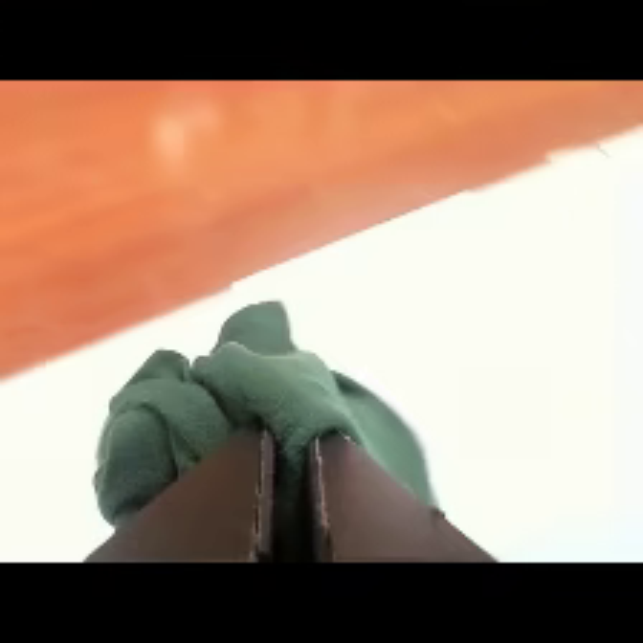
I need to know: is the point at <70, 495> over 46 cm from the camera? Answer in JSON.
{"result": true}
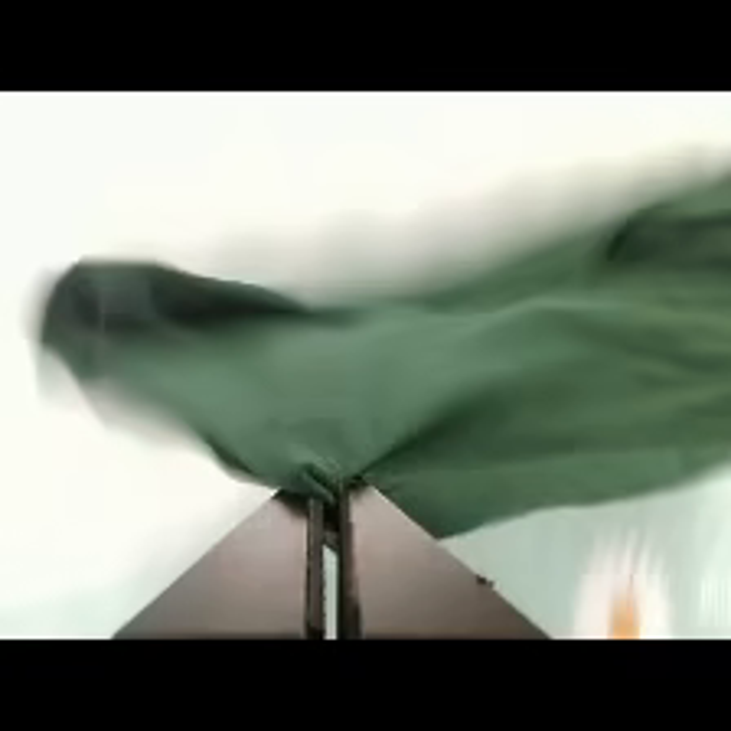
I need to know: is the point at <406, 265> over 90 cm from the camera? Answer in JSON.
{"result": false}
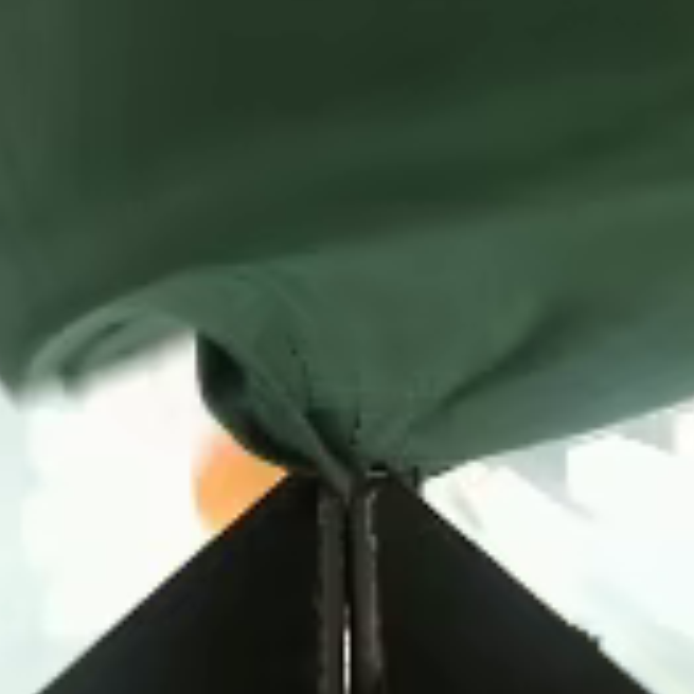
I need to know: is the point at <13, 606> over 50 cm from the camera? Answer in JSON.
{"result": false}
